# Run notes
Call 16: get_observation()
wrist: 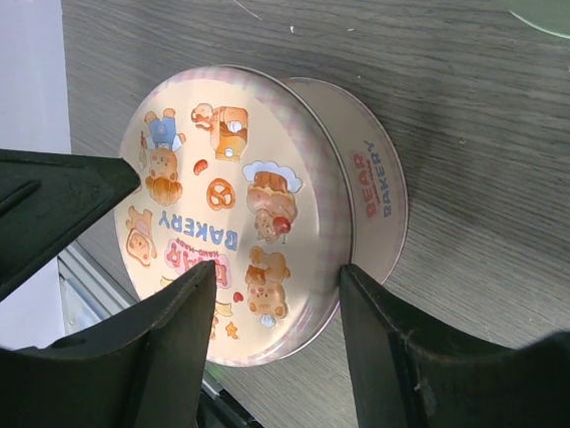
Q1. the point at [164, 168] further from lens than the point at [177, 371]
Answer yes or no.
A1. Yes

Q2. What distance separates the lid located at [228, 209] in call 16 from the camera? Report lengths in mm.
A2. Roughly 158 millimetres

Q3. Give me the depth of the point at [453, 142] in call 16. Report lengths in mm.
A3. Roughly 168 millimetres

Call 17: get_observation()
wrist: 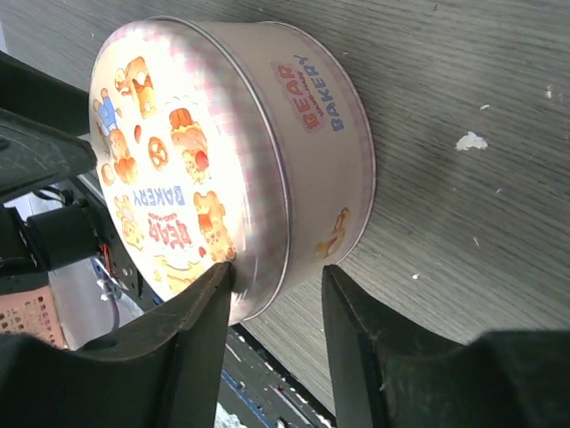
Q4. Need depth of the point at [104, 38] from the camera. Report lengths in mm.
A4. Roughly 312 millimetres

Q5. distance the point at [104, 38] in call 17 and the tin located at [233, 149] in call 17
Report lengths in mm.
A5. Roughly 253 millimetres

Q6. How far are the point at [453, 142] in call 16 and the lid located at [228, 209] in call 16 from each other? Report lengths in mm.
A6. Roughly 99 millimetres

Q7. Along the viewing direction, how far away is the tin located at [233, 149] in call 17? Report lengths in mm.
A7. Roughly 127 millimetres

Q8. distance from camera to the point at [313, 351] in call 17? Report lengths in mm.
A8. Roughly 242 millimetres

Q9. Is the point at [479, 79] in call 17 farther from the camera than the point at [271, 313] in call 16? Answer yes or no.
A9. No

